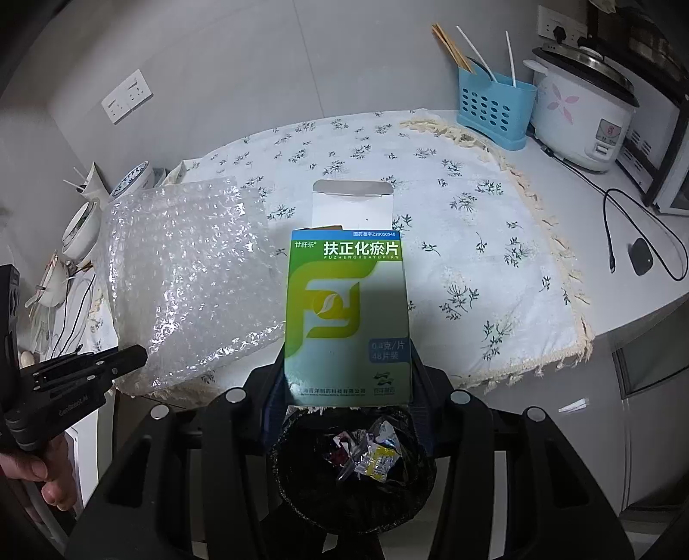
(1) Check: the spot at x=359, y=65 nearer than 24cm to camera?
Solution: Nope.
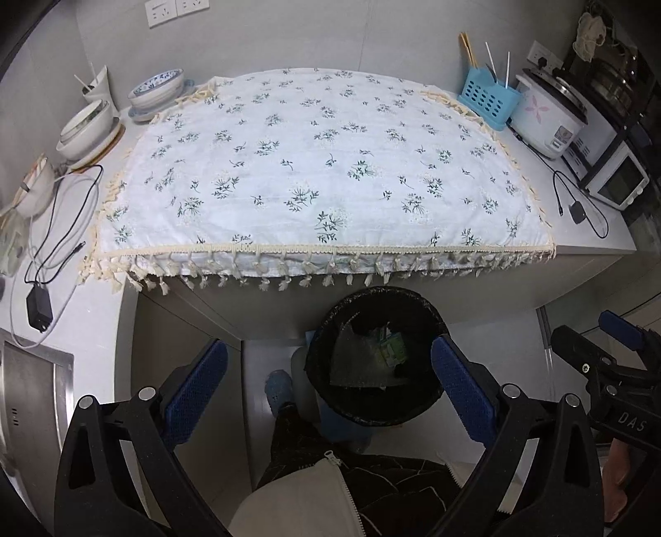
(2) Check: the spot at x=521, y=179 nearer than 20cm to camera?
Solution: Nope.
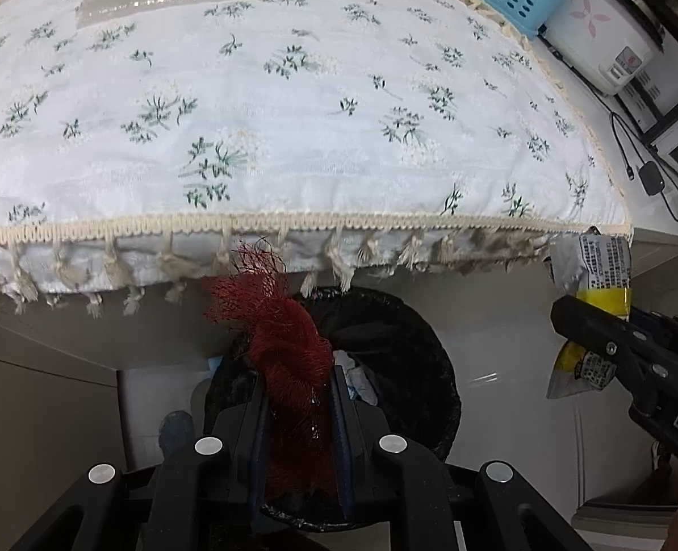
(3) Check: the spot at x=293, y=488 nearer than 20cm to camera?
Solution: Yep.
